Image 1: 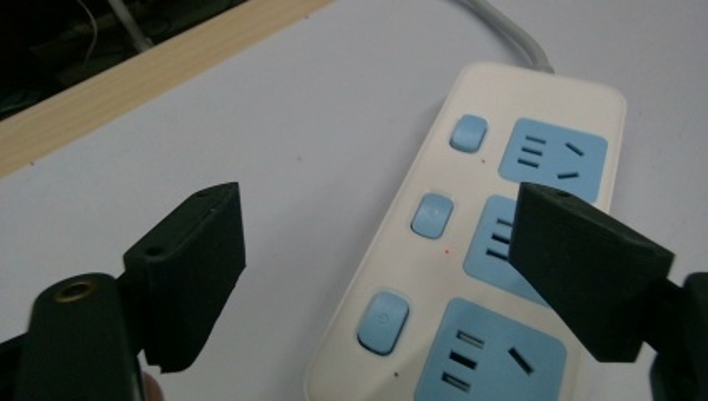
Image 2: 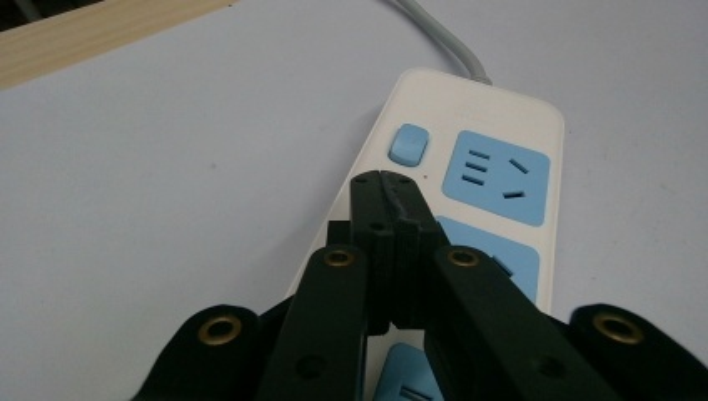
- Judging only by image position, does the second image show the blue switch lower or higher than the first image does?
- higher
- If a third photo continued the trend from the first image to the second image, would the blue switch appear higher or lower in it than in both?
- higher
